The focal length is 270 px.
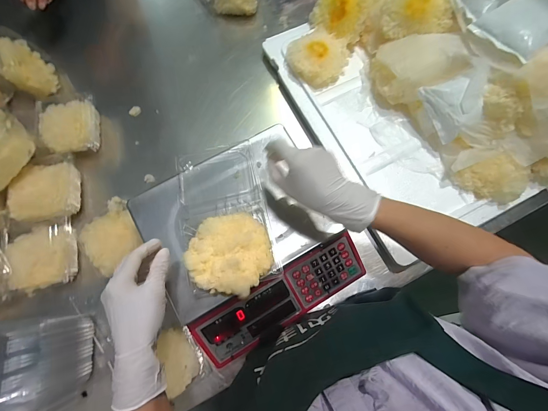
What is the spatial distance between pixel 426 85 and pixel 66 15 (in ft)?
2.813

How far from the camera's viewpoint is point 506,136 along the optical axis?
0.478 meters

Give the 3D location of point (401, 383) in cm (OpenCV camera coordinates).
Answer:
(10.0, 13.9, 21.2)

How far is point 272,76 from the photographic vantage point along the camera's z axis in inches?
24.90

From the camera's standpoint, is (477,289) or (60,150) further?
(60,150)

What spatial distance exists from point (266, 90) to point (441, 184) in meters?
0.424

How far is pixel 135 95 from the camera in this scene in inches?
24.93

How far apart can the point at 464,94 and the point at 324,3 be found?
1.156ft

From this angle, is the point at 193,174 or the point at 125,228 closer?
the point at 193,174

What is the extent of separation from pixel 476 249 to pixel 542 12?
1.400 ft

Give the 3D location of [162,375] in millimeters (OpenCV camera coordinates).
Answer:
(-125, 191, 304)

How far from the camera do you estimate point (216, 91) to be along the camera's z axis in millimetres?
628

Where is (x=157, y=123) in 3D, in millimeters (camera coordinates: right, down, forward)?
(-256, -181, 595)

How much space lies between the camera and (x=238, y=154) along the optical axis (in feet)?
1.526

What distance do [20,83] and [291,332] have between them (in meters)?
0.700

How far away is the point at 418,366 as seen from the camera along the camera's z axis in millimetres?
218

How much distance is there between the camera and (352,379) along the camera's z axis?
22.7 cm

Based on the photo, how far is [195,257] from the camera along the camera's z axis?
0.363 metres

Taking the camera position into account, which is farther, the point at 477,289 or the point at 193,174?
the point at 193,174

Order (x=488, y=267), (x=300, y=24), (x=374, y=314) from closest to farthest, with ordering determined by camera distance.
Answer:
1. (x=374, y=314)
2. (x=488, y=267)
3. (x=300, y=24)

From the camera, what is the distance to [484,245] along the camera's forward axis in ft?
1.051

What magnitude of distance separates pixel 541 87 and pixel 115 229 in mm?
758

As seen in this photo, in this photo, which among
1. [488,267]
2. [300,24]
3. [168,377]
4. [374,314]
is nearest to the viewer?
[374,314]
